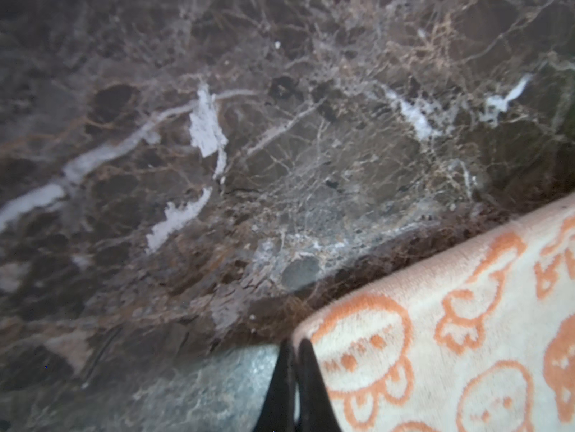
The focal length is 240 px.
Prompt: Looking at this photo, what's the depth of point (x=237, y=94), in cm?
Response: 8.6 centimetres

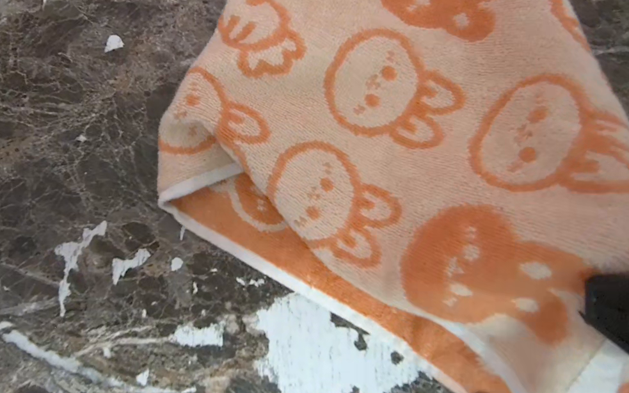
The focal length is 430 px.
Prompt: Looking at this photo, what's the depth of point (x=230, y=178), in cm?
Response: 20.8 centimetres

